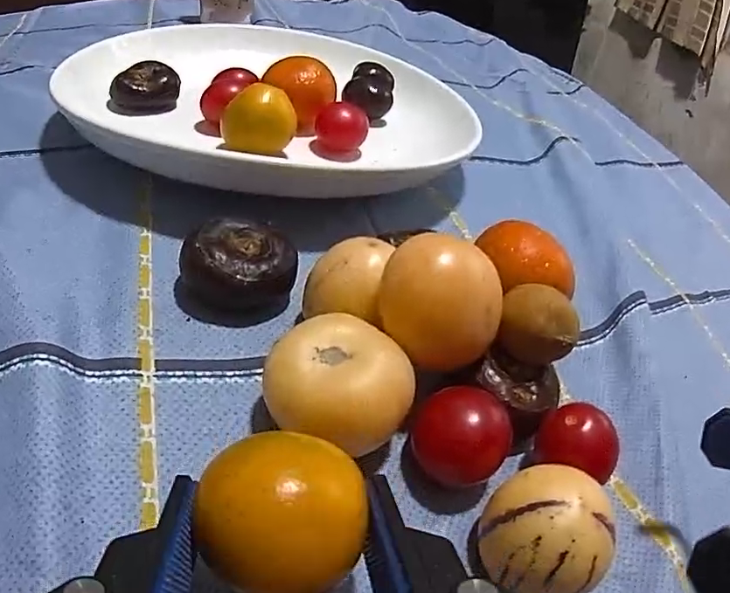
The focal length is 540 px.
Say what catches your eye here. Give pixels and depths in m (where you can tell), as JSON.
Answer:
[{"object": "white plate", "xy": [427, 152]}, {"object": "yellow-orange fruit", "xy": [282, 516], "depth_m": 0.090}]

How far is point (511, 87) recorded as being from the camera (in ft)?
1.649

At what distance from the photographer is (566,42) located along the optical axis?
63.33 inches

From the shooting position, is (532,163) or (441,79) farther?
(441,79)

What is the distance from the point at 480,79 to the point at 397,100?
21.7cm

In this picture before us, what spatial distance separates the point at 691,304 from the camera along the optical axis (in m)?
0.292

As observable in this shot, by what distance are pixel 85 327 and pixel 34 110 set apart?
0.717ft

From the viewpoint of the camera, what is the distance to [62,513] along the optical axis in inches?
4.59

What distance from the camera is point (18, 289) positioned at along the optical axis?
0.173 m

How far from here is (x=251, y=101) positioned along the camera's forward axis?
247mm

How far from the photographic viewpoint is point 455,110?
1.107 ft

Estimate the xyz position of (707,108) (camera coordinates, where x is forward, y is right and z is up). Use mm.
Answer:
(1301, 1040, 582)

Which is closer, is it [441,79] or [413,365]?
[413,365]

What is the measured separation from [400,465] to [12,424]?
0.392 ft

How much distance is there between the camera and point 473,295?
155mm

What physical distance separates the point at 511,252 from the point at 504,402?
0.065 meters

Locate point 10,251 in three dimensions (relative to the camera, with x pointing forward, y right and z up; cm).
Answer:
(18.9, -14.5, 2.3)

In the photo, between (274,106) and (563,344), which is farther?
(274,106)
